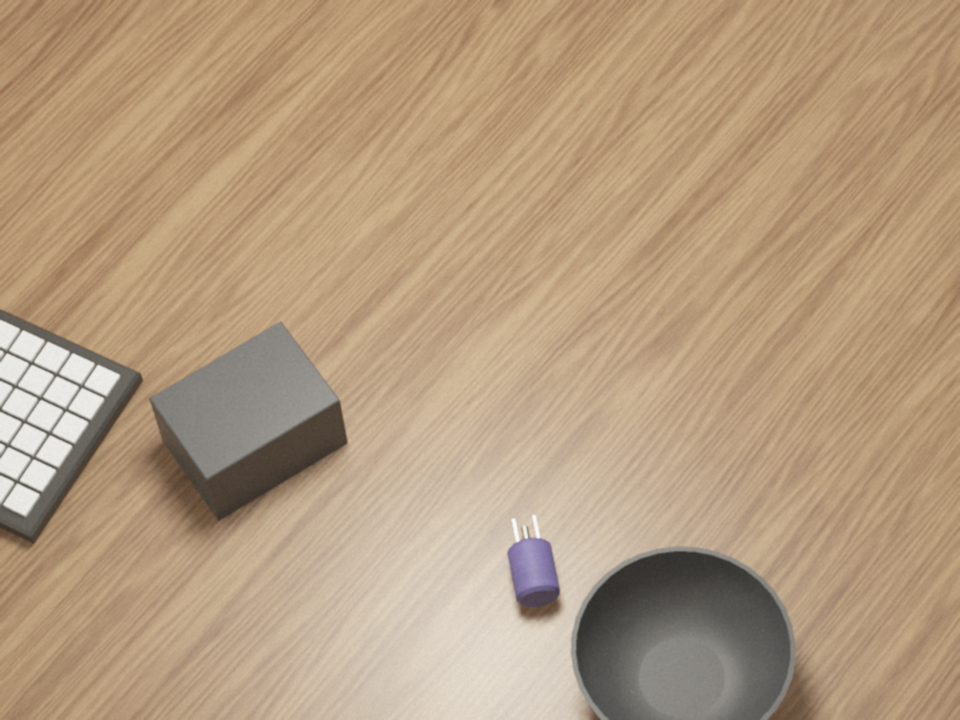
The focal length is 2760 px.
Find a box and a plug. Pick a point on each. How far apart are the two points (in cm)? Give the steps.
Box: pixel (249, 420), depth: about 168.6 cm
Plug: pixel (533, 569), depth: about 166.1 cm
Offset across the image: about 19.5 cm
Depth offset = 168.6 - 166.1 = 2.5 cm
Distance = sqrt(offset across the image^2 + depth offset^2) = sqrt(19.5^2 + 2.5^2) = 19.7 cm
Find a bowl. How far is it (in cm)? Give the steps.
Position in the image: (683, 640)
Edges: (572, 633), (793, 633)
Size in the image = 793 - 572 = 221 px
True size: about 12.9 cm
Depth = focal length * true size / size in the image = 2760 * 12.9 / 221 = 161.1 cm
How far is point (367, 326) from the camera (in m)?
1.782
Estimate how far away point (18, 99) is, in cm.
188.5
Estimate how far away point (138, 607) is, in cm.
169.1
